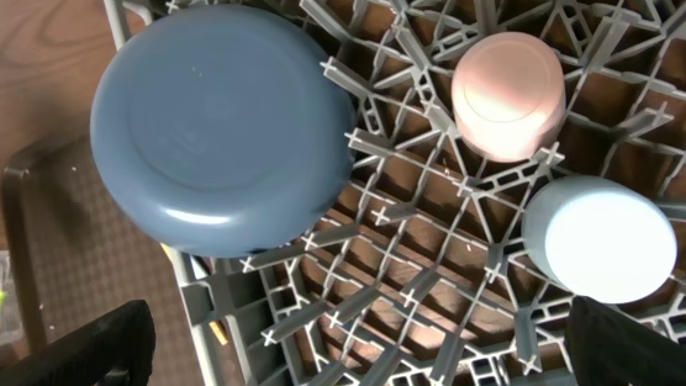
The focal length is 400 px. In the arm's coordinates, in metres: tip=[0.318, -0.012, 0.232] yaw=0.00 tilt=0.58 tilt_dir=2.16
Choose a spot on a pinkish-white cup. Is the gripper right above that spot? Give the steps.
Pinkish-white cup: at (507, 86)
Spot straight below the gripper: (465, 243)
Offset right in the image: about 0.033 m
Offset up in the image: about 0.092 m
Image right, in the arm's axes = (cos(yaw), sin(yaw)) = (cos(0.00), sin(0.00)) = (1.000, 0.000)
Image up, in the arm's axes = (-sin(yaw), cos(yaw)) = (0.000, 1.000)
Move = offset right * image right + offset up * image up = 0.033 * (1.000, 0.000) + 0.092 * (0.000, 1.000) = (0.033, 0.092) m
Goal = tip + move = (0.318, -0.012) + (0.033, 0.092) = (0.351, 0.080) m
Length of the move = sqrt(0.033^2 + 0.092^2) = 0.098 m
Lined up (within 0.02 m)? 0.098 >= 0.02, so no
